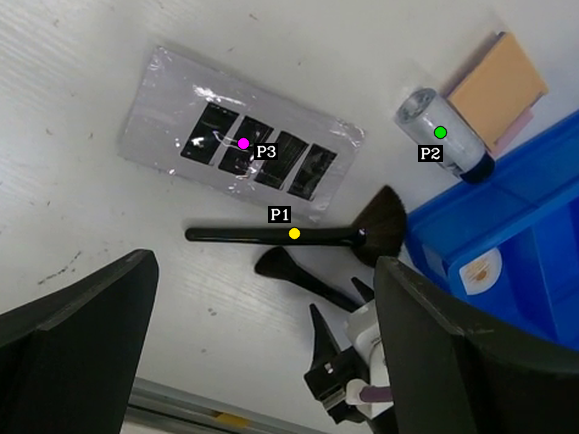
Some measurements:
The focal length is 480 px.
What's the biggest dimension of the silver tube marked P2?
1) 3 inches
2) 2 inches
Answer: 1
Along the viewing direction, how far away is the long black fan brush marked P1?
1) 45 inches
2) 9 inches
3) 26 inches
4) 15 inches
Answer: 4
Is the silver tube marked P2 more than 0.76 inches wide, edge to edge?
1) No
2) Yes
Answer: 2
